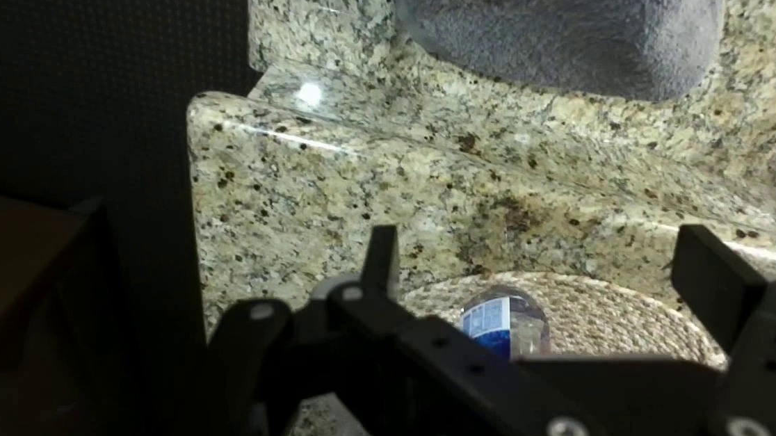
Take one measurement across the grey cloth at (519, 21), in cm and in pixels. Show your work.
Actual size: about 21.3 cm
Edges: (401, 21), (722, 21)
Apparent size = 722 - 401 = 321 px
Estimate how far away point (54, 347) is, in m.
1.48
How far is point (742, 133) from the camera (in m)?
0.45
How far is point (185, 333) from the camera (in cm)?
191.8
